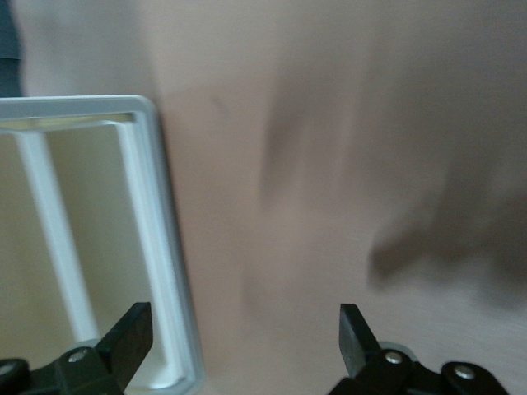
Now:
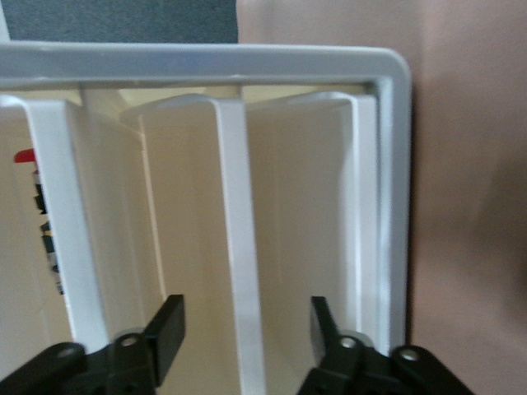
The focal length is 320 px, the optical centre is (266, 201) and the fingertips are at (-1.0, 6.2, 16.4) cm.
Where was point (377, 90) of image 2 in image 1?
[135, 118]
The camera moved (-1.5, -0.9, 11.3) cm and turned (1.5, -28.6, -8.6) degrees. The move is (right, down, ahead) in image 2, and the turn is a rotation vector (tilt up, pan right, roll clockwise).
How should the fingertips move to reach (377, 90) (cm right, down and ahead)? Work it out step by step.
Match in image 1: (135, 118)
Lens distortion: small
With the camera's turn undone = (135, 118) rotated by (-1.5, 28.6, 8.6) degrees = (313, 126)
Disparity in x = 313 − 377 = -64 px
Pixels from centre = 313 − 266 = 47 px
Depth = (focal length × move right − pixels from centre × move ahead) / disparity = (320 × (-1.5) − 47 × 11.3) / (-64) = (-480 − 531.1) / (-64) = -1011.1 / (-64) = 15.8 cm
Right of the camera = (x − centre x) × depth / focal length = (377 − 266) × 15.8 / 320 = 5.5 cm
Down from the camera = (y − centre y) × depth / focal length = (90 − 201) × 15.8 / 320 = -5.5 cm
Offset = (right, down, depth) − fingertips = (5.5, -5.5, 15.8) − (-1.0, 6.2, 16.4) = (6.5, -11.7, -0.6) cm
Is that point where the fingertips would close? no
